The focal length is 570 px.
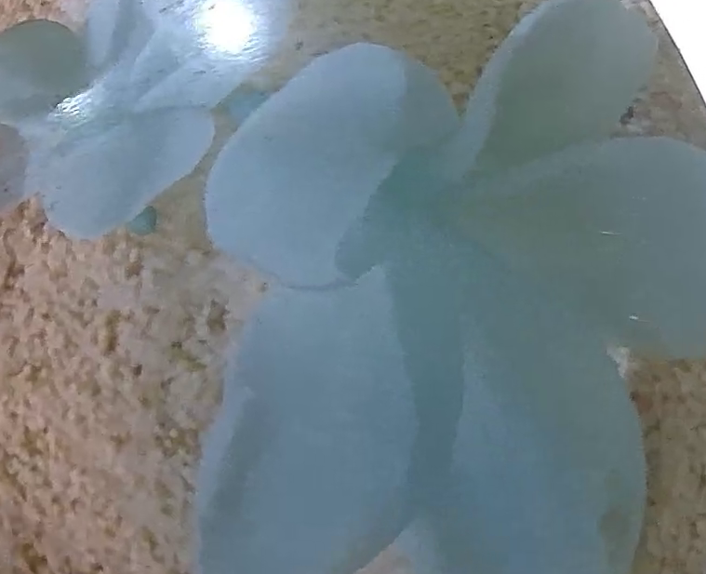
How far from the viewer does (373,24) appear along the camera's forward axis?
0.585 feet

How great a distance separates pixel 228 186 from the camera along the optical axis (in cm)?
17.1

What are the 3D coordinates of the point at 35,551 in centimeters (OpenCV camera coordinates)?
(-10.3, 8.3, 15.1)

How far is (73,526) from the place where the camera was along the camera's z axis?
15.1 centimetres

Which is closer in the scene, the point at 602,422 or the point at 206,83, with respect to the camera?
the point at 602,422

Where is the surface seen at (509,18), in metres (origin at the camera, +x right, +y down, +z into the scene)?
(0.054, -0.092, 0.172)

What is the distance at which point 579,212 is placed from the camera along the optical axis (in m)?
0.153

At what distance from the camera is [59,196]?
0.180m

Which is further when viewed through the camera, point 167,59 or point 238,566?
point 167,59

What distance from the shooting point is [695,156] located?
0.152m

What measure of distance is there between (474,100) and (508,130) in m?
0.014

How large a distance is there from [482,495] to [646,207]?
0.309 feet

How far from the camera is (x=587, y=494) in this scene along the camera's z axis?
13.4 cm

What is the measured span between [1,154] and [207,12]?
96 millimetres

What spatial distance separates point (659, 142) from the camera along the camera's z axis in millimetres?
155

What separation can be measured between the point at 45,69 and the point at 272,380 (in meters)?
0.161

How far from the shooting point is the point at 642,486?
0.132 m

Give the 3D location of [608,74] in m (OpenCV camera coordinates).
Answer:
(0.083, -0.071, 0.162)

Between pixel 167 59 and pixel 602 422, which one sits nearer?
pixel 602 422

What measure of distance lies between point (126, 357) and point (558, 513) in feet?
0.431

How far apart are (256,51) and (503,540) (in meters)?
0.167
